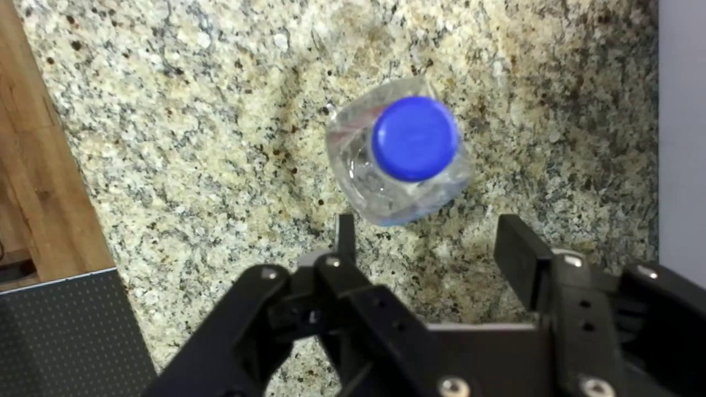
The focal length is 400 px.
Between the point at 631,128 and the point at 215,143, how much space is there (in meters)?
0.336

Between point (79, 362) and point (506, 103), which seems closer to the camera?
point (506, 103)

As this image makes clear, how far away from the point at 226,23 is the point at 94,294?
4.012 feet

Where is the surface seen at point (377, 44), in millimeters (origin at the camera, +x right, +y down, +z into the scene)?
(16, -116, 303)

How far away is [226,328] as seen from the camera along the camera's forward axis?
0.310 ft

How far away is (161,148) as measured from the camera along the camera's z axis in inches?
12.15

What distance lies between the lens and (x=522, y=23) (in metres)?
0.307

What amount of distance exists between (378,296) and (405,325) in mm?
12

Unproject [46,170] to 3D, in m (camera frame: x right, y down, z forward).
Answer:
(-0.856, -0.082, 1.120)

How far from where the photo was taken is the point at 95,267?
3.932ft

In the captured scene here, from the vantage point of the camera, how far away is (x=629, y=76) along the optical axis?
32.4 cm

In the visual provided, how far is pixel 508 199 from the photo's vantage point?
341 mm

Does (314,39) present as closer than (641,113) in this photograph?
Yes

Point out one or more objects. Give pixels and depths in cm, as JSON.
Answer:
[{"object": "wooden floor", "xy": [44, 166], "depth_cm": 111.7}]

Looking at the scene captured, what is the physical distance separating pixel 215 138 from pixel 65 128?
108 mm

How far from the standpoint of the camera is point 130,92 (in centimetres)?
29.7

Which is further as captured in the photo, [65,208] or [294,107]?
[65,208]

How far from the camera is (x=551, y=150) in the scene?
33.4 cm
